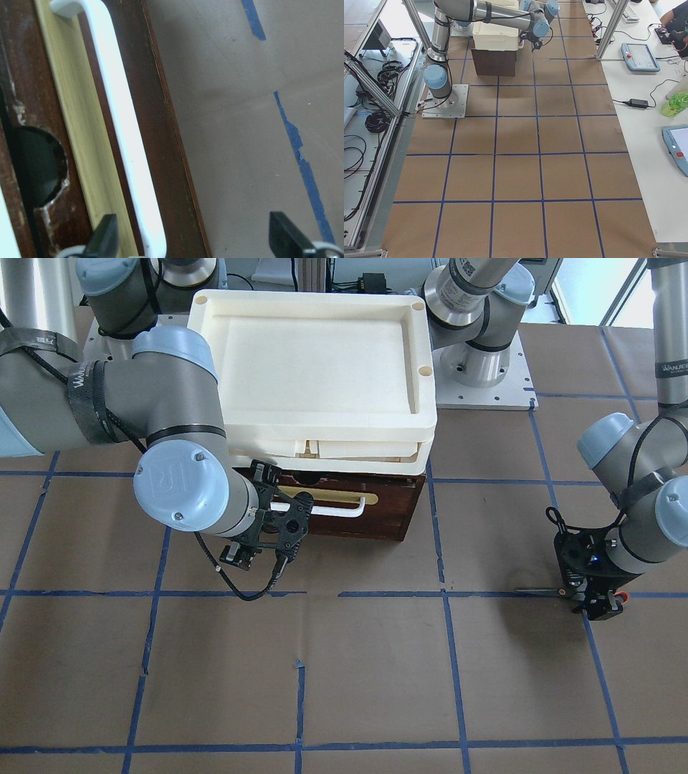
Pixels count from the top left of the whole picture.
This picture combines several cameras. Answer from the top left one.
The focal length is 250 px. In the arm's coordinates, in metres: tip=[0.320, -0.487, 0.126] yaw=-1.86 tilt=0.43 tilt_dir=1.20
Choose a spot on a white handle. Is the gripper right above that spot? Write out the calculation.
White handle: at (124, 134)
Where the gripper would land: (232, 171)
Offset right in the image ~ -0.022 m
Offset up in the image ~ 0.058 m
Image right, in the arm's axes = (cos(yaw), sin(yaw)) = (cos(-1.86), sin(-1.86)) = (-0.285, -0.958)
Image up, in the arm's axes = (-sin(yaw), cos(yaw)) = (0.958, -0.285)
Move = offset right * image right + offset up * image up = -0.022 * (-0.285, -0.958) + 0.058 * (0.958, -0.285) = (0.062, 0.005) m
Target = tip + move = (0.320, -0.487) + (0.062, 0.005) = (0.382, -0.482) m
Length of the move = sqrt(0.062**2 + 0.005**2) = 0.062 m
Lined up (within 0.02 m)? 0.062 >= 0.02, so no
